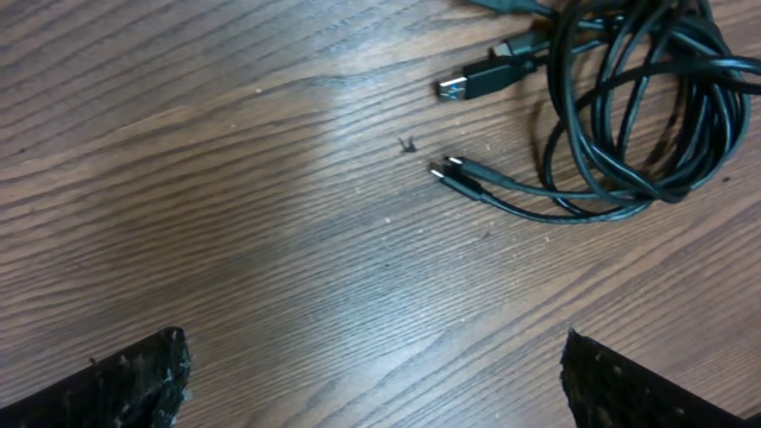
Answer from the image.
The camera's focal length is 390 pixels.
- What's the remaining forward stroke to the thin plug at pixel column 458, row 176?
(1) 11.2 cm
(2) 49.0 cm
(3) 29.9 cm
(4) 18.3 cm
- (1)
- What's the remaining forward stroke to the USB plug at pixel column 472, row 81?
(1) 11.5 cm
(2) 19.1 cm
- (1)
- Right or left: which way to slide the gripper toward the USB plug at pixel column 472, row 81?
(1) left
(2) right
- (2)
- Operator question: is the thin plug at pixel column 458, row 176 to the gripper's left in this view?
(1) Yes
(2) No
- (2)
